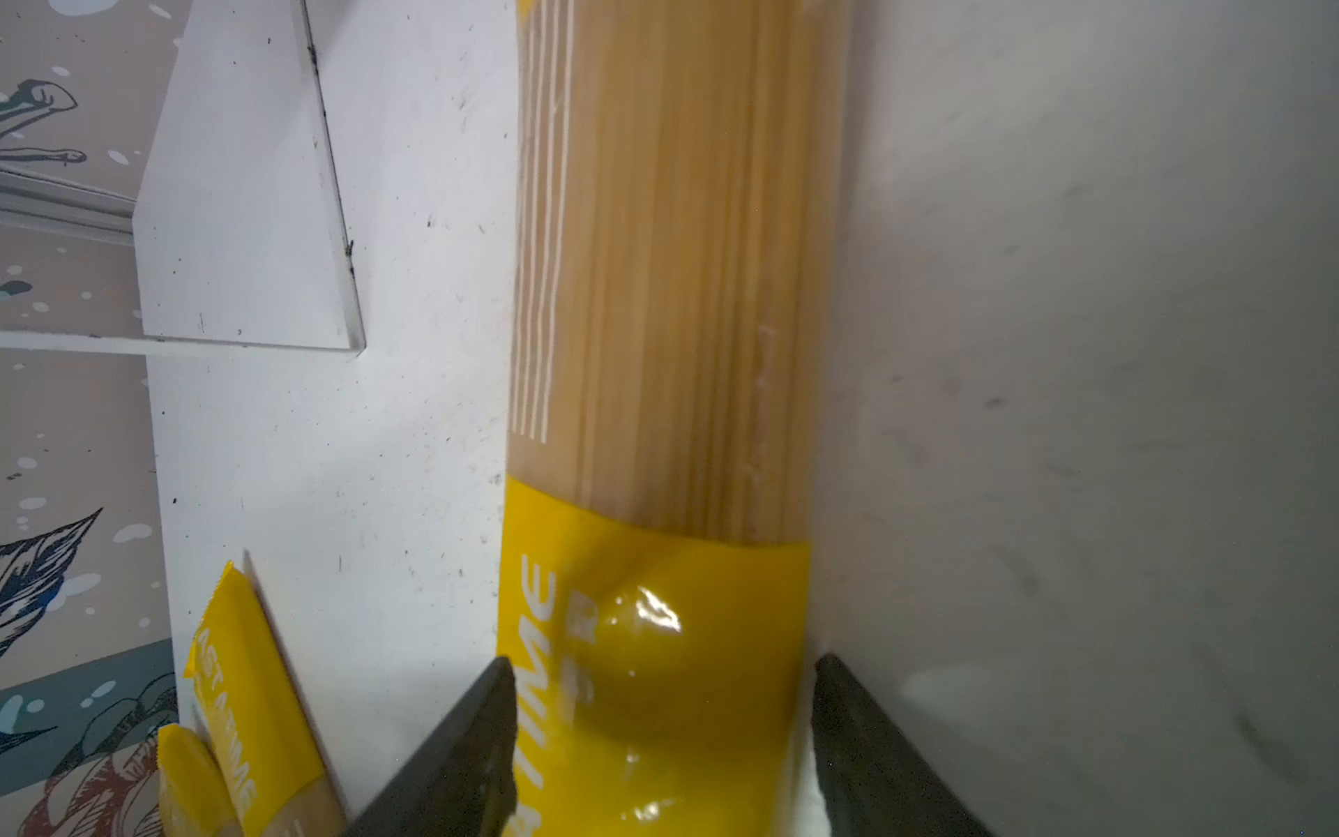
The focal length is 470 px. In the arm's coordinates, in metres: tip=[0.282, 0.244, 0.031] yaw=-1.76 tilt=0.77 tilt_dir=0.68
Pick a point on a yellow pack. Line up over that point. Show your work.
Yellow pack: pixel (648, 626)
Spot straight below the gripper: (662, 680)
Error right in the image ~ -0.001 m
Error up in the image ~ 0.011 m
Image right, in the arm's axes = (cos(yaw), sin(yaw)) = (cos(-1.76), sin(-1.76)) = (-0.188, -0.982)
Image up, in the arm's axes = (-sin(yaw), cos(yaw)) = (0.982, -0.188)
Move = error right * image right + error up * image up = -0.001 * (-0.188, -0.982) + 0.011 * (0.982, -0.188) = (0.011, -0.001) m
New position = tip + move = (0.282, 0.244) + (0.011, -0.001) = (0.293, 0.243) m
Length of the move = sqrt(0.011**2 + (-0.001)**2) = 0.011 m
Already lined up (within 0.02 m)? 0.011 < 0.02, so yes
